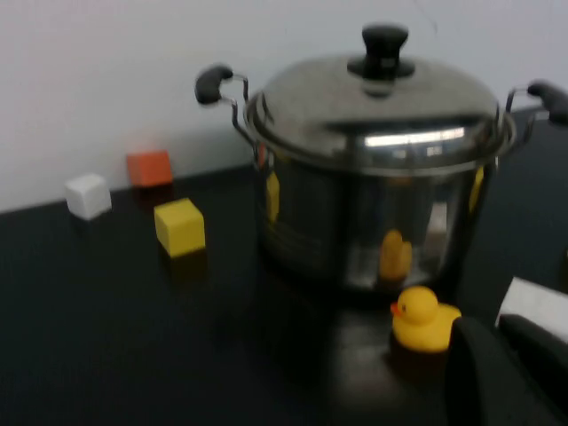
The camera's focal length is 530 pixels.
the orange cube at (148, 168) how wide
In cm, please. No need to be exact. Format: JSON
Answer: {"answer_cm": 5}
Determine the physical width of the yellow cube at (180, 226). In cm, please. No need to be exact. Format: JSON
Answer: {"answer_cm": 5}
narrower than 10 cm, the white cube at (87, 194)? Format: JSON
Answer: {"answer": true}
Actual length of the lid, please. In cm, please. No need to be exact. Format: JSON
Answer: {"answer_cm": 20}
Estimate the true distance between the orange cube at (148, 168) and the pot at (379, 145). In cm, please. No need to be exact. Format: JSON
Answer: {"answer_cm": 33}
